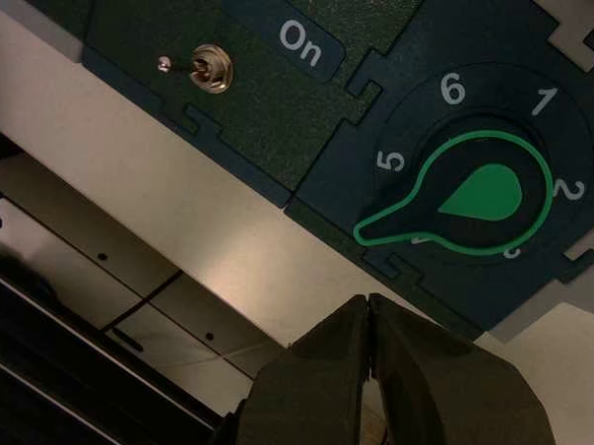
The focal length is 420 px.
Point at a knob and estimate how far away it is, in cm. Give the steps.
Position in the image: (480, 195)
Edge pixels: (394, 190), (552, 190)
Span in pixels = 552 - 394 = 158 px
Real span ≈ 4.9 cm
Depth = focal length · real span / span in pixels = 420 · 4.9 / 158 = 13.0 cm
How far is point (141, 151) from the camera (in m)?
0.278
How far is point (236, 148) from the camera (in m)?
0.166
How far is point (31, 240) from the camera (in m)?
0.444
